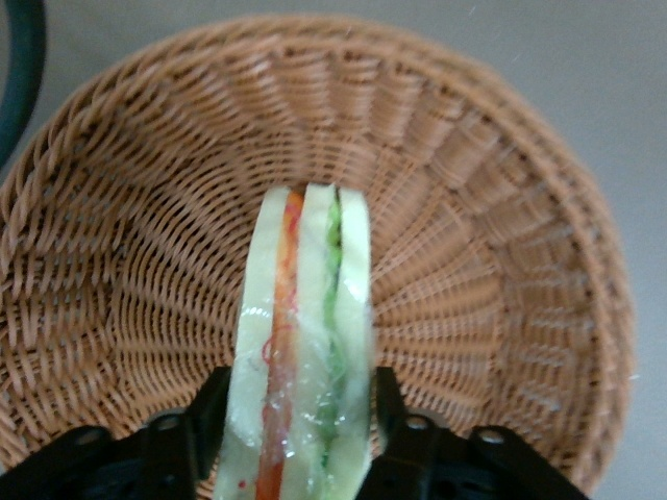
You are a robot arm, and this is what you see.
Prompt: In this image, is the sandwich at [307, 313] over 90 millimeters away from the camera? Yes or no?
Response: Yes.

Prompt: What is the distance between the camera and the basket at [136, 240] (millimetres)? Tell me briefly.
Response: Somewhere near 214 millimeters.

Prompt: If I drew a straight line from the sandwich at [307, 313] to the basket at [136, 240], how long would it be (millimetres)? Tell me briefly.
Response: About 118 millimeters.

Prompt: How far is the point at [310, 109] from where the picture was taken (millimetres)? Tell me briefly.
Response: 193 millimeters, roughly.

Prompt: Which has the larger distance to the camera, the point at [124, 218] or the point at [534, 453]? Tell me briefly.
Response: Probably the point at [124, 218].

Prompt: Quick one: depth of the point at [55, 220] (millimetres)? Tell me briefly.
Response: About 185 millimeters.

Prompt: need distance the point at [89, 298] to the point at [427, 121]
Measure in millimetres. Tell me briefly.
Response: About 193 millimeters, straight-line.

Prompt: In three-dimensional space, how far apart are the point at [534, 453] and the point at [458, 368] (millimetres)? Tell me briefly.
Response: Just about 119 millimeters.

